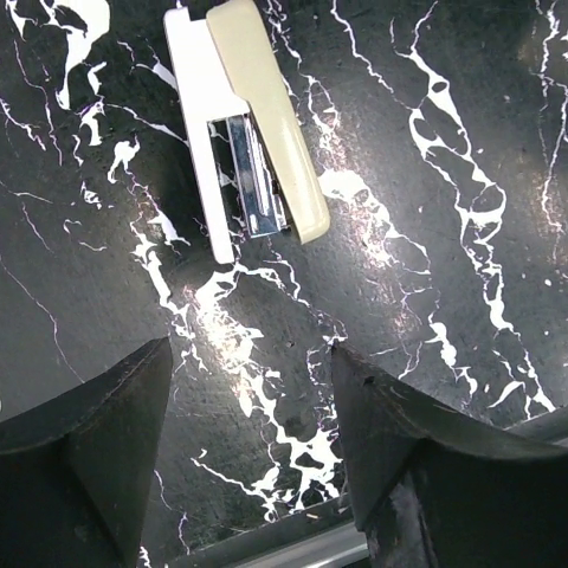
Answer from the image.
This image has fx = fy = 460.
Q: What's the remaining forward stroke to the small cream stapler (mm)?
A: 100mm.
